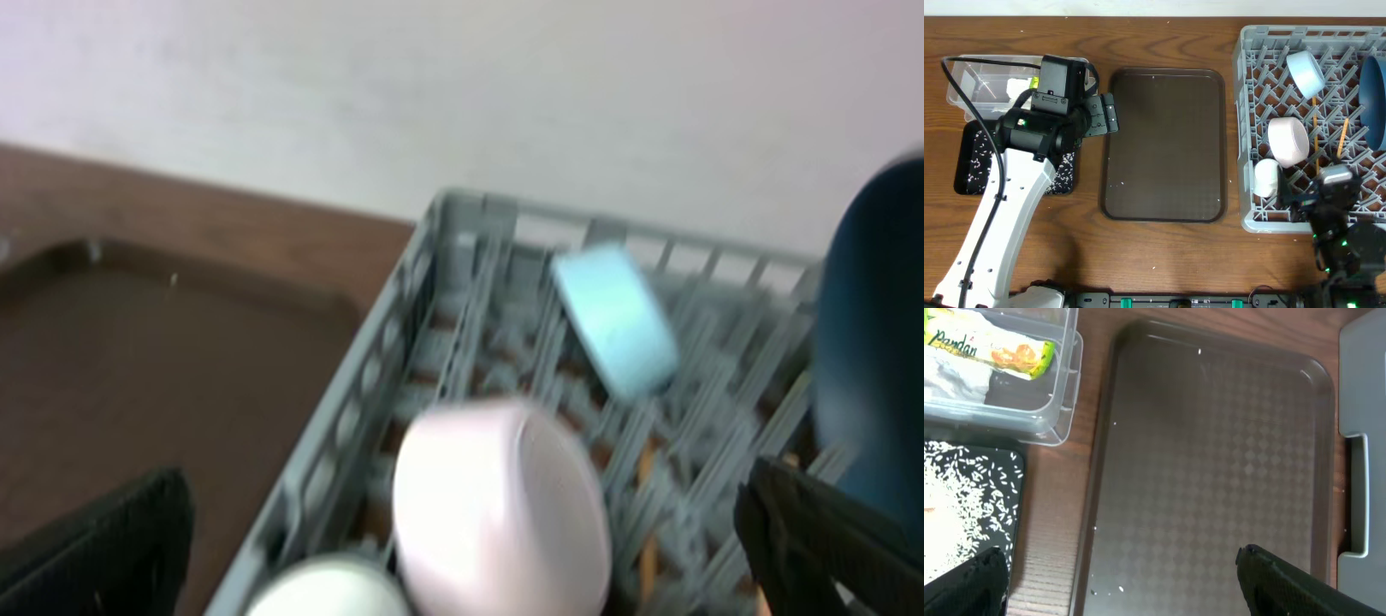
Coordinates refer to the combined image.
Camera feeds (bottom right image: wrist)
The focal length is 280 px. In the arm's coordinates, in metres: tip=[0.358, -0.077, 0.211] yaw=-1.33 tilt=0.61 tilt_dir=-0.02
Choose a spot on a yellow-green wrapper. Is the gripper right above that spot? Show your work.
Yellow-green wrapper: at (982, 342)
Spot straight below the gripper: (1084, 519)
Error right in the image ≈ -0.115 m
Error up in the image ≈ 0.185 m
Image right, in the arm's axes = (cos(yaw), sin(yaw)) = (cos(-1.33), sin(-1.33)) = (0.238, -0.971)
Image up, in the arm's axes = (-sin(yaw), cos(yaw)) = (0.971, 0.238)
Move = error right × image right + error up × image up = -0.115 × (0.238, -0.971) + 0.185 × (0.971, 0.238) = (0.152, 0.156) m
Target = tip + move = (0.358, -0.077) + (0.152, 0.156) = (0.510, 0.079) m
Length of the move = √(0.152² + 0.156²) = 0.218 m
Lined up (within 0.02 m)? 0.218 ≥ 0.02, so no
